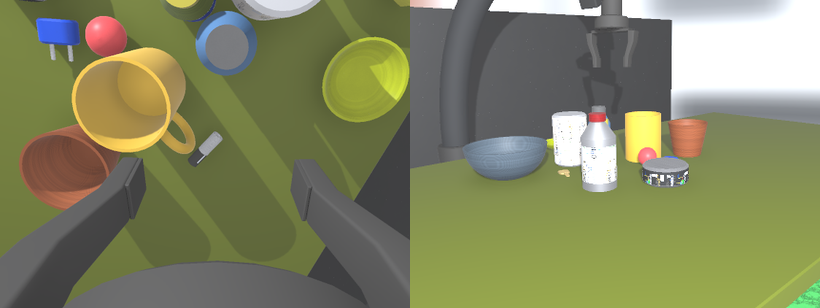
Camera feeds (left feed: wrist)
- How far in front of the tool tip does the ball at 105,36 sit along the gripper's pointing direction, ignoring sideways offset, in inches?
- About 6.6 in along the axis.
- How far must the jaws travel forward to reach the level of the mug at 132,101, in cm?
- Approximately 19.8 cm.
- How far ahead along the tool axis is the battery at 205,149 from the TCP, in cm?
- Approx. 18.3 cm.
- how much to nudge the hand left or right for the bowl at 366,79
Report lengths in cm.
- 16.4 cm to the right, approximately.
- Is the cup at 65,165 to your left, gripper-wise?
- yes
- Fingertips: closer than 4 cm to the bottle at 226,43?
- no
